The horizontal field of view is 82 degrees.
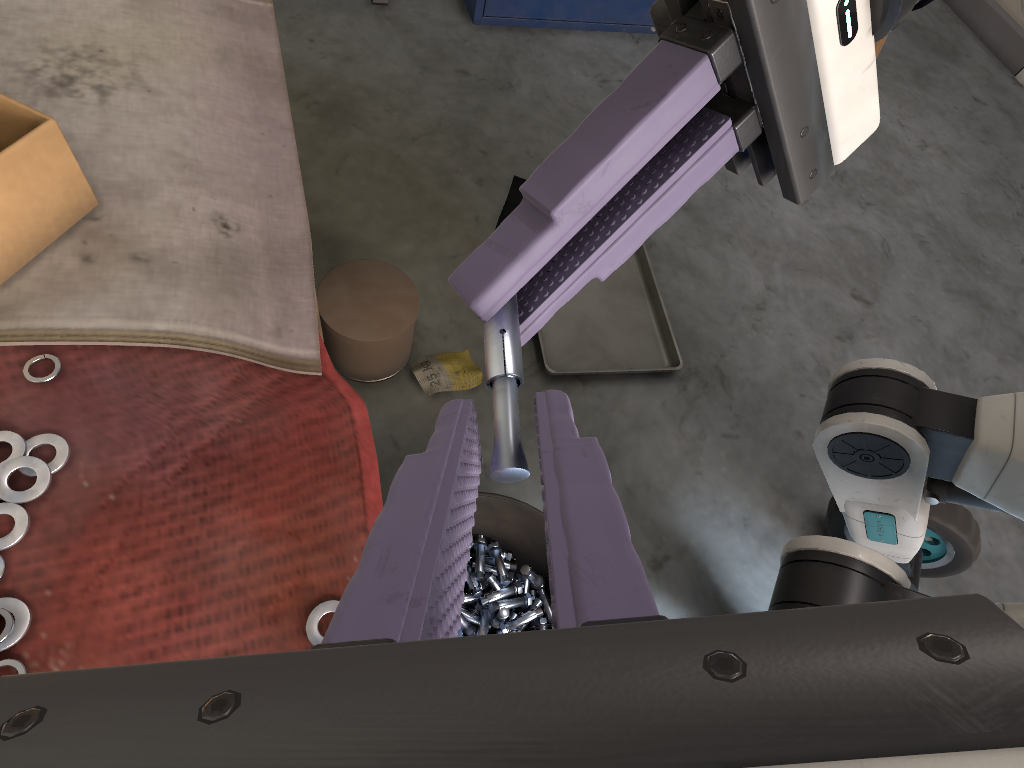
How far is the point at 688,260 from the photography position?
1.297 m

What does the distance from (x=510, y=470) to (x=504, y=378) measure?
0.036 metres

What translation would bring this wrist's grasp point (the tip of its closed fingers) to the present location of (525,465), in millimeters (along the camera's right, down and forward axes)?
(6, 12, -10)

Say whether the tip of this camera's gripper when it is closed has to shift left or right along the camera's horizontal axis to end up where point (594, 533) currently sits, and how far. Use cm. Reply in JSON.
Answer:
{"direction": "right", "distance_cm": 1.7}

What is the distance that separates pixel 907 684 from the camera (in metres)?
0.062

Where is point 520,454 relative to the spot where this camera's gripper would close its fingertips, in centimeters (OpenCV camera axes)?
(0.4, 0.9, -0.9)

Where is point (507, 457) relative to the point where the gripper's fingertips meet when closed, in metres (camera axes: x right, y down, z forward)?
(0.000, 0.009, -0.011)

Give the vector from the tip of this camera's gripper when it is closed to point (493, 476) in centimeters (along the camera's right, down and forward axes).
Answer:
(-0.5, 1.6, -0.9)

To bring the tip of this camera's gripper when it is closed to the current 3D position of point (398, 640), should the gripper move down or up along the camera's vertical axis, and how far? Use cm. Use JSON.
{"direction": "down", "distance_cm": 2.5}

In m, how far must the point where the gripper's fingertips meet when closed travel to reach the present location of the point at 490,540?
0.708

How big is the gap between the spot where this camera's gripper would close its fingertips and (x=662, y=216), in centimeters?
10.6

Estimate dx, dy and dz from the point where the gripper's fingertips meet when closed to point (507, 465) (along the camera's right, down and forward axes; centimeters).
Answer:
(0.0, 1.2, -1.3)

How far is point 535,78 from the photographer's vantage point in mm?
1489

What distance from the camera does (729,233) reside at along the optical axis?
53.91 inches

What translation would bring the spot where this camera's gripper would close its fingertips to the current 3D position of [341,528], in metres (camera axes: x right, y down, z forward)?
(-0.077, 0.051, 0.064)

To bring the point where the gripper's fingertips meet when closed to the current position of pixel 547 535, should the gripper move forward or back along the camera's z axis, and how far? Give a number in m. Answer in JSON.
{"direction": "back", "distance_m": 0.088}

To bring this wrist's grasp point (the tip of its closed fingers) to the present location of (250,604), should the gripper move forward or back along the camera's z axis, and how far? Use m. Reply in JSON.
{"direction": "forward", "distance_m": 0.041}

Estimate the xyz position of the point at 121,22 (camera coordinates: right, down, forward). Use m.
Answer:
(-0.263, -0.244, 0.397)

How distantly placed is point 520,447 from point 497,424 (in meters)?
0.012
